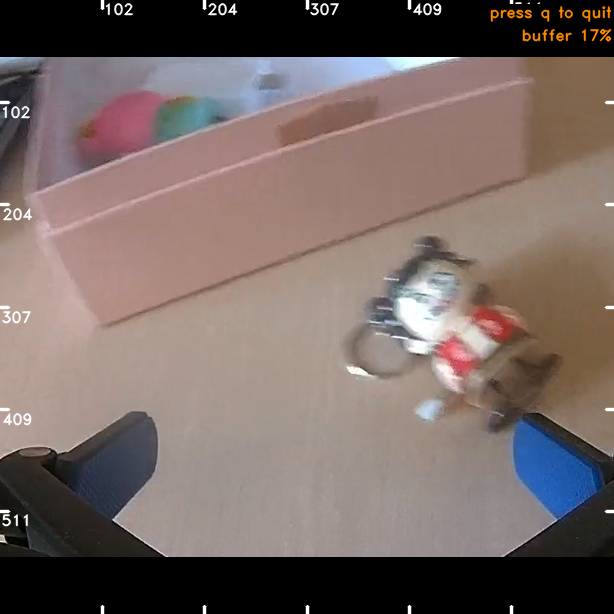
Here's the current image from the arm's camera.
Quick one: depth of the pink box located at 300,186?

Approximately 8.4 inches

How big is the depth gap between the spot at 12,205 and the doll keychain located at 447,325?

Approximately 5.1 inches

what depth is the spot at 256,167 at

Approximately 7.8 inches

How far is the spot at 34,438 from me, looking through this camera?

Approximately 7.7 inches

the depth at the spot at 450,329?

Approximately 6.7 inches

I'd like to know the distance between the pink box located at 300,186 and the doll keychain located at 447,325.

Approximately 3.1 inches

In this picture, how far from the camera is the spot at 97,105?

Approximately 13.2 inches

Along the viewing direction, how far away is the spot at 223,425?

Approximately 7.5 inches

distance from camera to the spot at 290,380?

Approximately 7.8 inches

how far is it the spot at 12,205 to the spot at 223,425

Approximately 8.0 inches

